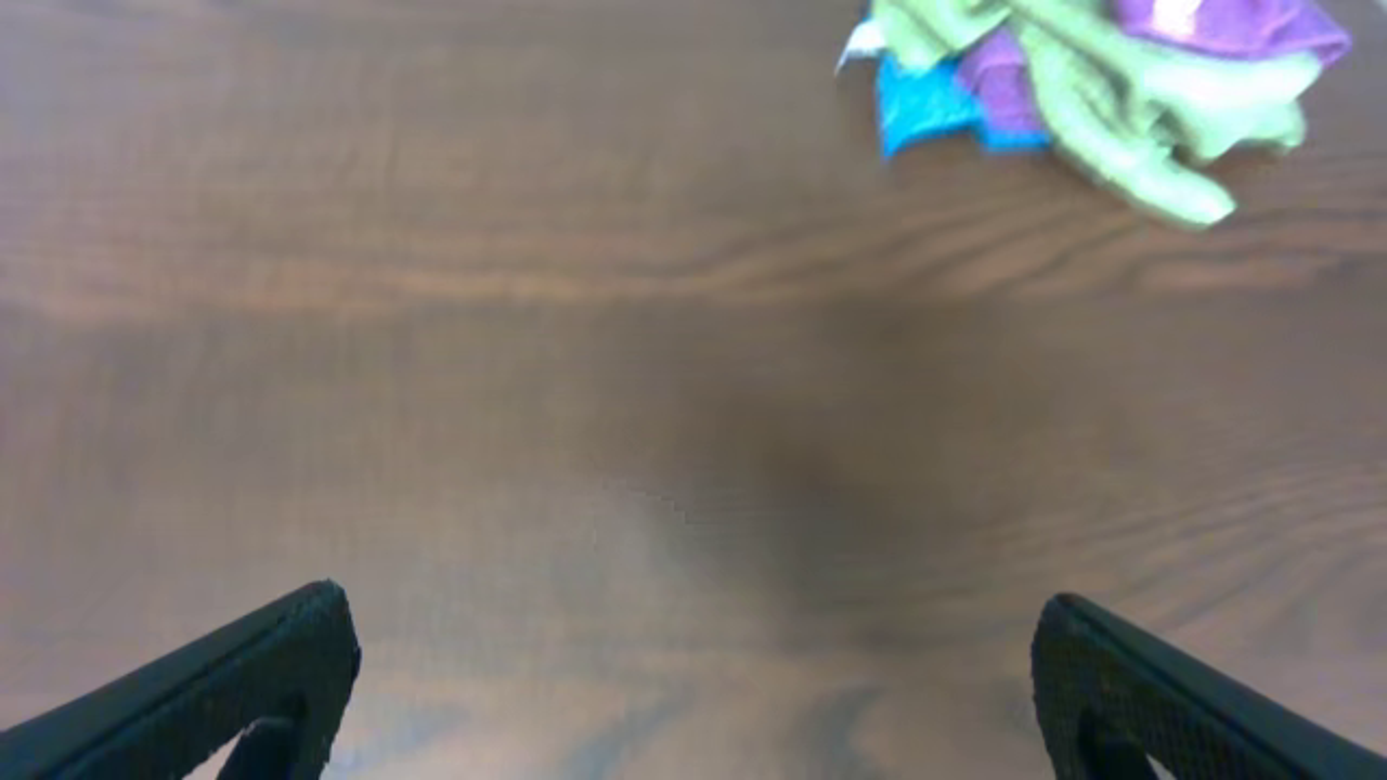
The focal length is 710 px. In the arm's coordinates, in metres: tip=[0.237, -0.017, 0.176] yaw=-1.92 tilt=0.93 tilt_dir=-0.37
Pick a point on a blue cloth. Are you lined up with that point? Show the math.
Blue cloth: pixel (926, 107)
Where the gripper would land, going straight down: (674, 727)
Error right in the picture ≈ 0.131 m
Error up in the picture ≈ 0.303 m
Picture right, in the arm's axes = (cos(yaw), sin(yaw)) = (cos(-1.92), sin(-1.92)) = (-0.342, -0.940)
Picture up, in the arm's axes = (-sin(yaw), cos(yaw)) = (0.940, -0.342)
Move = error right * picture right + error up * picture up = 0.131 * (-0.342, -0.940) + 0.303 * (0.940, -0.342) = (0.240, -0.227) m
Target = tip + move = (0.237, -0.017) + (0.240, -0.227) = (0.477, -0.244) m
Length of the move = sqrt(0.240^2 + (-0.227)^2) = 0.330 m
Lined up (within 0.02 m)? 0.330 >= 0.02, so no
